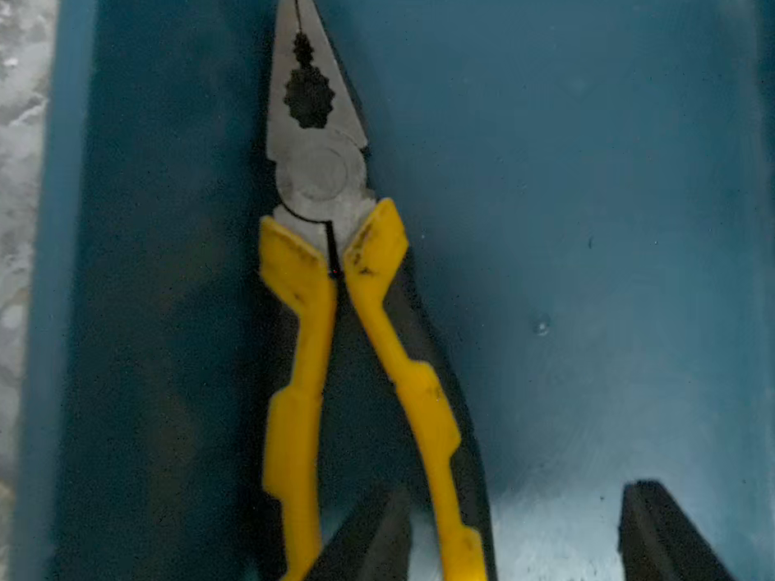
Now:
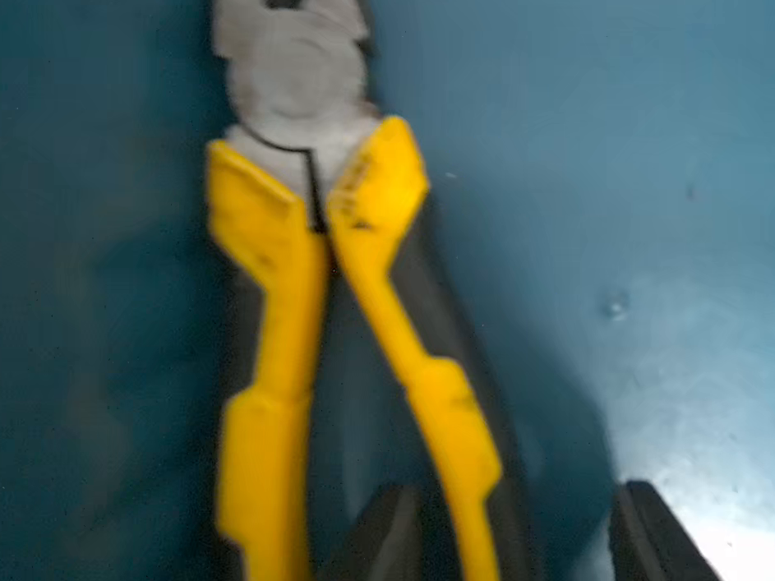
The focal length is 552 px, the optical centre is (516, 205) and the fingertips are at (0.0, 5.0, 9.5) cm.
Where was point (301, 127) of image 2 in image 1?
[324, 206]
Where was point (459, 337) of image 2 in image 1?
[431, 347]
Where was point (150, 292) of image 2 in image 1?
[216, 322]
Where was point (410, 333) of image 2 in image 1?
[397, 344]
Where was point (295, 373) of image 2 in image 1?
[318, 375]
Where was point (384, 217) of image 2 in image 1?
[380, 265]
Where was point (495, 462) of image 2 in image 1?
[457, 434]
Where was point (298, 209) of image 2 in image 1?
[322, 261]
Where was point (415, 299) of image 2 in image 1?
[400, 321]
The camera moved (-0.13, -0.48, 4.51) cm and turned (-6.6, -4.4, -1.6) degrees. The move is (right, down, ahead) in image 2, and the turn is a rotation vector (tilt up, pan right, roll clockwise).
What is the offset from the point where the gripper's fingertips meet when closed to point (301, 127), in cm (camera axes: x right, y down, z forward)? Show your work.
Match in image 1: (324, 206)
Lens distortion: small
Without the rotation = (324, 206) rotated by (6.6, 4.4, 1.6) degrees = (370, 138)
Shift in x = 370 - 301 = 69 px
Pixels from centre = 370 - 516 = -146 px
Depth = (focal length * move right - pixels from centre * move ahead) / shift = (552 * (-0.13) - (-146) * 4.51) / 69 = (-71.76 - (-658.46)) / 69 = 586.7 / 69 = 8.5 cm
Right of the camera = (x - centre x) * depth / focal length = (301 - 516) * 8.5 / 552 = -3.3 cm
Down from the camera = (y - centre y) * depth / focal length = (127 - 205) * 8.5 / 552 = -1.2 cm
Offset = (right, down, depth) - fingertips = (-3.3, -1.2, 8.5) - (0.0, 5.0, 9.5) = (-3.3, -6.2, -1.0) cm
Would the fingertips close on that exact spot? no
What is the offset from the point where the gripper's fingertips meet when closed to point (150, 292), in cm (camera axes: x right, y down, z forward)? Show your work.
Match in image 1: (216, 322)
Lens distortion: small
Without the rotation = (216, 322) rotated by (6.6, 4.4, 1.6) degrees = (271, 246)
Shift in x = 271 - 150 = 121 px
Pixels from centre = 271 - 516 = -245 px
Depth = (focal length * move right - pixels from centre * move ahead) / shift = (552 * (-0.13) - (-245) * 4.51) / 121 = (-71.76 - (-1104.95)) / 121 = 1033.19 / 121 = 8.5 cm
Right of the camera = (x - centre x) * depth / focal length = (150 - 516) * 8.5 / 552 = -5.6 cm
Down from the camera = (y - centre y) * depth / focal length = (292 - 205) * 8.5 / 552 = 1.3 cm
Offset = (right, down, depth) - fingertips = (-5.6, 1.3, 8.5) - (0.0, 5.0, 9.5) = (-5.6, -3.7, -1.0) cm
Would the fingertips close on that exact spot? no
